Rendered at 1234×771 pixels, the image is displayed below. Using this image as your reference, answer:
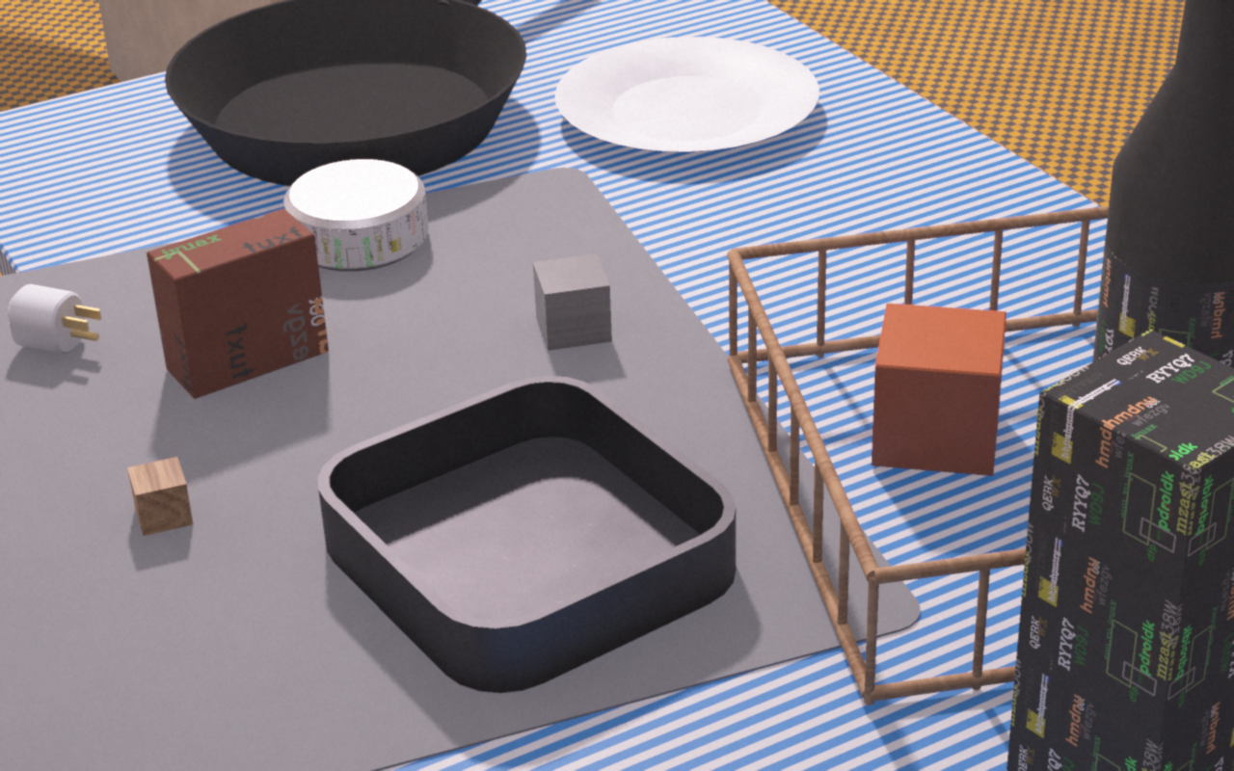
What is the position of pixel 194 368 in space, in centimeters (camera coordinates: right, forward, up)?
(-22.9, 118.1, 0.9)

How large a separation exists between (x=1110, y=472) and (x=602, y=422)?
35.9 cm

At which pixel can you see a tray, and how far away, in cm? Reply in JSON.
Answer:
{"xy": [527, 531], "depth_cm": 107.5}

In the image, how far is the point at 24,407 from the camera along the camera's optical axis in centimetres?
119.0

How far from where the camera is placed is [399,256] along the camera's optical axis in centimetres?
130.5

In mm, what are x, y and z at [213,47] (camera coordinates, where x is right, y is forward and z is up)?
(-277, 1502, 232)

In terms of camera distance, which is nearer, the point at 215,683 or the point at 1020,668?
the point at 1020,668

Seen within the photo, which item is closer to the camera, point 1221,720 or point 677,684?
point 1221,720

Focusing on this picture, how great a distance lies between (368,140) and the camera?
4.441 ft

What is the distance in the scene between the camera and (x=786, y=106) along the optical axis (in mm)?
1450

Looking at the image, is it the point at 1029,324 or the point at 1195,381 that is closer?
the point at 1195,381

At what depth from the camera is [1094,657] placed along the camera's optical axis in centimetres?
85.7

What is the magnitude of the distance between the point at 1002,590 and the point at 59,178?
0.71 meters

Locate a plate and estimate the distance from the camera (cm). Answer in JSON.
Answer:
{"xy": [686, 93], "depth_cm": 148.7}

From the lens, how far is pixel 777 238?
132.3 centimetres

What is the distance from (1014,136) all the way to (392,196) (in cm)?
168.6

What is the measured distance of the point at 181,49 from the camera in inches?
58.12

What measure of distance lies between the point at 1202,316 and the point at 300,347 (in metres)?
0.50

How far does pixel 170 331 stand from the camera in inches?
46.69
